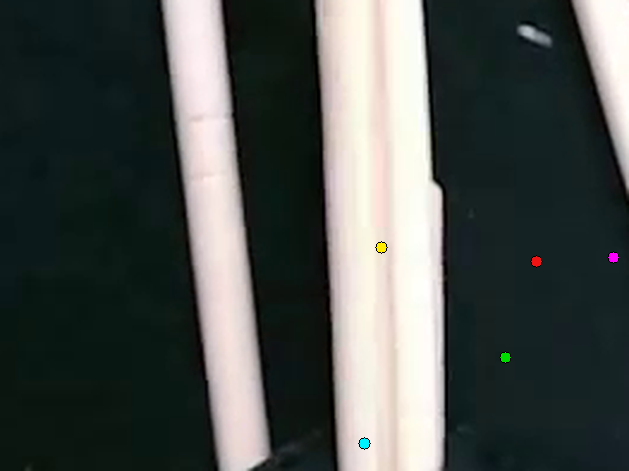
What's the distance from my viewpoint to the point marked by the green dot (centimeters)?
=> 12.0
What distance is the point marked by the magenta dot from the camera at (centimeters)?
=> 11.8
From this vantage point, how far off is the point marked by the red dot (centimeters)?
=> 11.9
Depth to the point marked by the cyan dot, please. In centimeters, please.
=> 11.6
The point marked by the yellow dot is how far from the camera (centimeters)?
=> 11.6
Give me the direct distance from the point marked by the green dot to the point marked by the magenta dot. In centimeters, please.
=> 1.7
